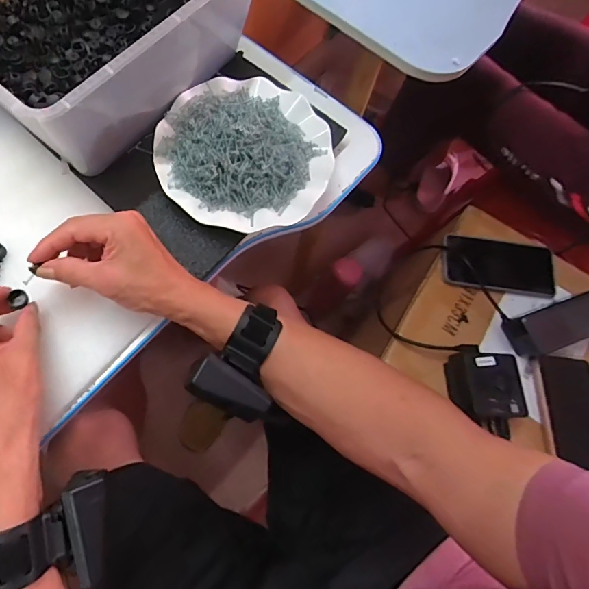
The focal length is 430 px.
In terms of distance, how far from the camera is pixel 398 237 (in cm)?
115.3

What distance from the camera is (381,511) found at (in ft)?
1.713

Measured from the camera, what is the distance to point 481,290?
67.4 cm

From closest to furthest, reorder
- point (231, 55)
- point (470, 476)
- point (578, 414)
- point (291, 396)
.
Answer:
point (470, 476) < point (291, 396) < point (231, 55) < point (578, 414)

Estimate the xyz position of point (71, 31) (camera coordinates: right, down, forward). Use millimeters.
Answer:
(-271, -320, 448)

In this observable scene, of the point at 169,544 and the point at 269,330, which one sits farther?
the point at 169,544

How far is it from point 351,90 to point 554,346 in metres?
0.467

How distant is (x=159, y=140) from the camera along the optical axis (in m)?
0.415

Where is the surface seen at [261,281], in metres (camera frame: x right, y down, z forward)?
(-0.098, -0.042, 1.209)

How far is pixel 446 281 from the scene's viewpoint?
69.2cm

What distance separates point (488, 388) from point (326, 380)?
0.317 m

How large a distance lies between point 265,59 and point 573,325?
1.859 ft

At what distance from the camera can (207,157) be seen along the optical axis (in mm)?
402

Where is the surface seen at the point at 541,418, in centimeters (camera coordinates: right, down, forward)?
(32.2, 15.8, 66.8)

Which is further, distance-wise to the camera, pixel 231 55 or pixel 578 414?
pixel 578 414

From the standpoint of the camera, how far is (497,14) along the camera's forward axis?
52.8 centimetres

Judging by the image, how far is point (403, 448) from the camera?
1.217 ft

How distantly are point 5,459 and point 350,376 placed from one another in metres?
0.266

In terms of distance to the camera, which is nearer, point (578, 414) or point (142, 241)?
point (142, 241)

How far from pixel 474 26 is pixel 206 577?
705 mm

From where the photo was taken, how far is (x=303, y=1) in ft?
1.568

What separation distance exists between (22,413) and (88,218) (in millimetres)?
155

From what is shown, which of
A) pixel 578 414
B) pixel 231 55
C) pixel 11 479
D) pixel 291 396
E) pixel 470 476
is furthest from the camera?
pixel 578 414
